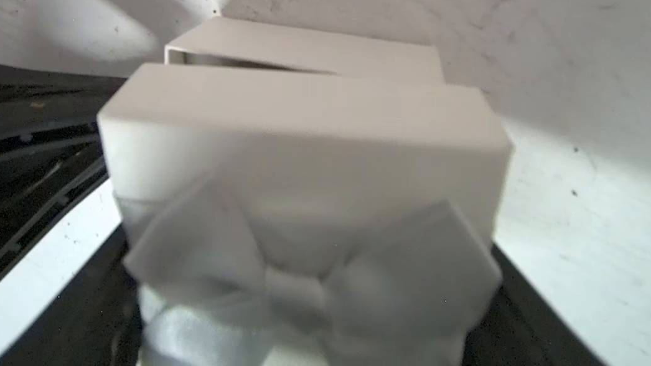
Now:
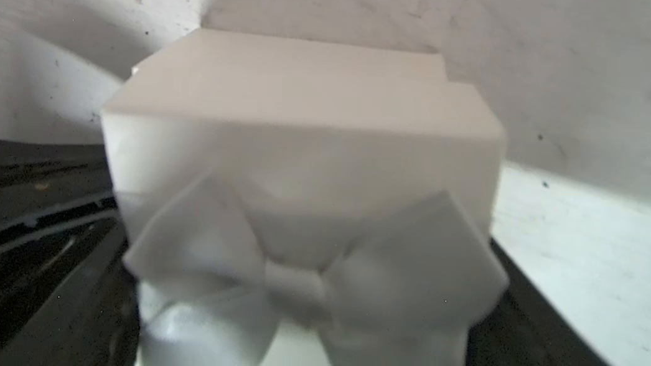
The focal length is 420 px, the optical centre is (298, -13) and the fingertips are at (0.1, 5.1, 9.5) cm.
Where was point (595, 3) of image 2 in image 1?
[641, 35]
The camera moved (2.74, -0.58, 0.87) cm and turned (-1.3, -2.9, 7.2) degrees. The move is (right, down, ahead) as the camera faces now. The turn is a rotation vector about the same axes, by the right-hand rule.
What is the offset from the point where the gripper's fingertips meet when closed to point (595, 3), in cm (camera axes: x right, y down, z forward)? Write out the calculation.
Same point in image 1: (641, 35)
Lens distortion: small
Without the rotation = (641, 35) rotated by (1.3, 2.9, -7.2) degrees = (680, -19)
Disparity in x = 680 − 595 = 85 px
Pixels from centre = 680 − 298 = 382 px
Depth = (focal length × move right − pixels from centre × move ahead) ÷ disparity = (420 × 2.74 − 382 × 0.87) ÷ 85 = (1150.8 − 332.34) ÷ 85 = 818.46 ÷ 85 = 9.6 cm
Right of the camera = (x − centre x) × depth ÷ focal length = (595 − 298) × 9.6 ÷ 420 = 6.8 cm
Down from the camera = (y − centre y) × depth ÷ focal length = (3 − (-13)) × 9.6 ÷ 420 = 0.4 cm
Offset = (right, down, depth) − fingertips = (6.8, 0.4, 9.6) − (0.1, 5.1, 9.5) = (6.7, -4.7, 0.1) cm
Would closing now pinch that exact spot? no
